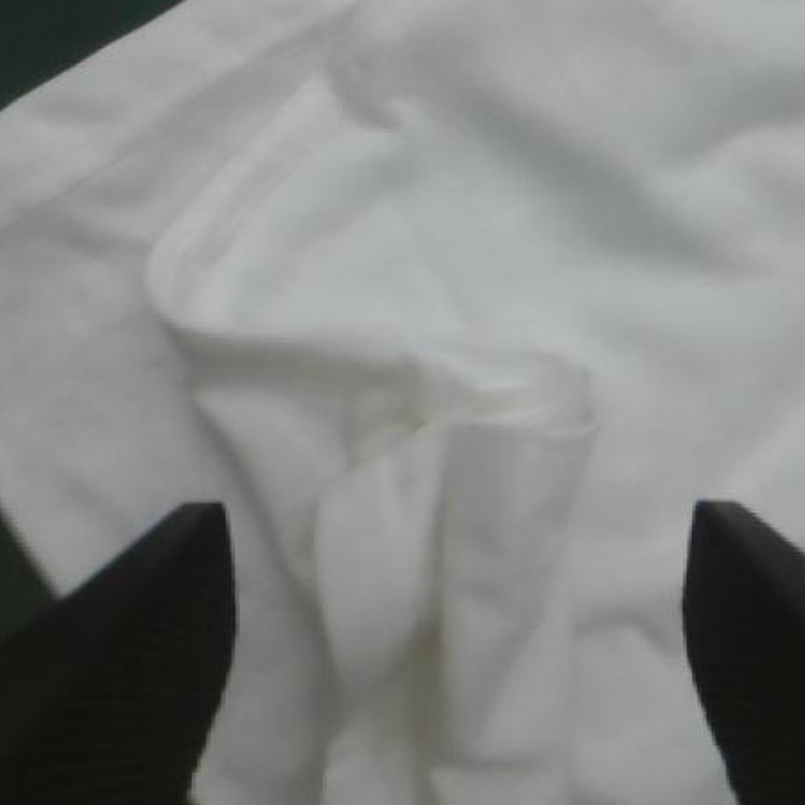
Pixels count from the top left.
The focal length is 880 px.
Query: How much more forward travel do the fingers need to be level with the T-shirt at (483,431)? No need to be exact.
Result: 7 centimetres or so.
